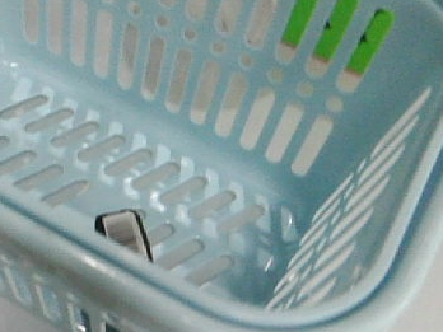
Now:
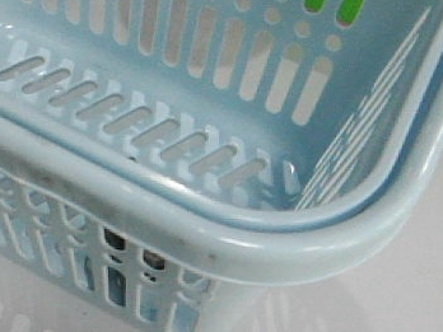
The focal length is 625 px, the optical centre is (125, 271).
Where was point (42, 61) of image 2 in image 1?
[46, 100]
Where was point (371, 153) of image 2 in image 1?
[365, 244]
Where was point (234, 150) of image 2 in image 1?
[233, 195]
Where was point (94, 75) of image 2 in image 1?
[97, 116]
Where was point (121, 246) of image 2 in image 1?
hidden
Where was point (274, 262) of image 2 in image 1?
out of view
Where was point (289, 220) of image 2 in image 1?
[284, 319]
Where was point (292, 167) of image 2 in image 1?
[290, 215]
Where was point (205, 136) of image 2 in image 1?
[205, 181]
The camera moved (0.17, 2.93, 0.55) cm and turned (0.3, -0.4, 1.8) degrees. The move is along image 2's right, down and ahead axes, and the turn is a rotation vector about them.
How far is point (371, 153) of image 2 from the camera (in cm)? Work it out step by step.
Same point in image 1: (365, 244)
Lens distortion: small
Without the rotation = (365, 244) rotated by (-0.3, 0.4, -1.8) degrees = (369, 240)
Parallax in y = 240 - 153 = 87 px
Pixels from centre = 240 - 271 = -31 px
Depth = (focal length * move down - pixels from centre * move ahead) / parallax = (625 * 2.93 - (-31) * 0.55) / 87 = (1831.25 - (-17.05)) / 87 = 1848.3 / 87 = 21.2 cm
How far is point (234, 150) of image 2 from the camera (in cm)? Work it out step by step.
Same point in image 1: (233, 195)
Lens distortion: small
Without the rotation = (233, 195) rotated by (-0.3, 0.4, -1.8) degrees = (235, 195)
Parallax in y = 195 - 150 = 45 px
Pixels from centre = 195 - 271 = -76 px
Depth = (focal length * move down - pixels from centre * move ahead) / parallax = (625 * 2.93 - (-76) * 0.55) / 45 = (1831.25 - (-41.8)) / 45 = 1873.05 / 45 = 41.6 cm
